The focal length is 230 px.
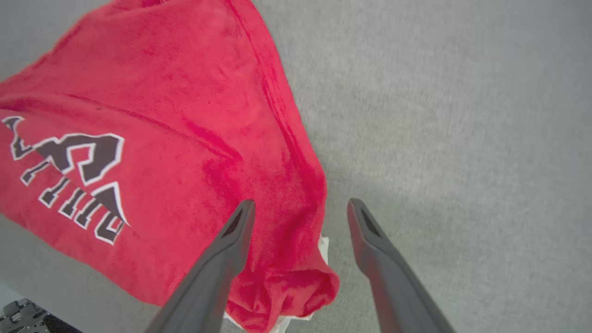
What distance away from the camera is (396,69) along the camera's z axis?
18.1 centimetres

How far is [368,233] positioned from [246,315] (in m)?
0.10

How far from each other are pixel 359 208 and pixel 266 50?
0.14m

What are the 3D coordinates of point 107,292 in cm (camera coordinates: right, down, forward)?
(-15.8, 10.7, 18.2)

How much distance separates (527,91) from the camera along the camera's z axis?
17.5cm

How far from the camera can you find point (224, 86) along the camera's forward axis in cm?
16.6

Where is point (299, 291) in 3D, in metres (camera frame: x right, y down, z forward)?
(0.002, 0.076, 0.136)

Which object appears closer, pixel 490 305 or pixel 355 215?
pixel 355 215

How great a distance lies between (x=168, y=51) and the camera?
17.5 cm

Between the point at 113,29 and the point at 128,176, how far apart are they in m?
0.14

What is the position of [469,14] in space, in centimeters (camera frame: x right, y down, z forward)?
(15.5, -13.5, 19.4)

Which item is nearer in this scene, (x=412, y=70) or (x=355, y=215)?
(x=355, y=215)

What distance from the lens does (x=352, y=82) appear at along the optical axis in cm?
18.1

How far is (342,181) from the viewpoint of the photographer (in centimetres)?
16.8

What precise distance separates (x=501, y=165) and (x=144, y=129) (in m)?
0.26

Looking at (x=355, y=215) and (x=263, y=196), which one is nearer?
(x=355, y=215)

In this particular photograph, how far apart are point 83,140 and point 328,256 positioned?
0.19 metres

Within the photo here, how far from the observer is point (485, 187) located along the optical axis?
0.529 feet

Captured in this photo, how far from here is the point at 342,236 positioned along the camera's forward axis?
163 mm

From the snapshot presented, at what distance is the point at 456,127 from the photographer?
170mm

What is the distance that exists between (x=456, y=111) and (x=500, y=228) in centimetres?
9.1
